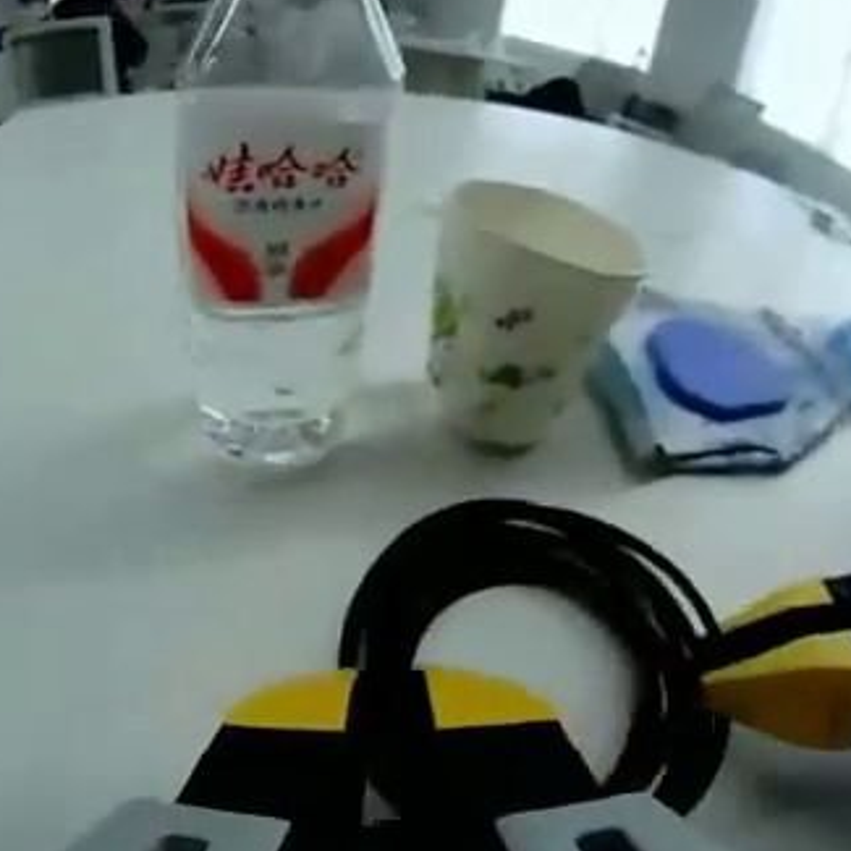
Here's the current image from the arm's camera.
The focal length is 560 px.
Prompt: How wide do my fingers need to spread to hold the paper cup (cm)?
Response: 5.6

Prompt: camera to the paper cup distance pls
(in cm)
Response: 14.6

Prompt: Estimate how far from the lens the red-and-white label is. (in cm)
Response: 11.5

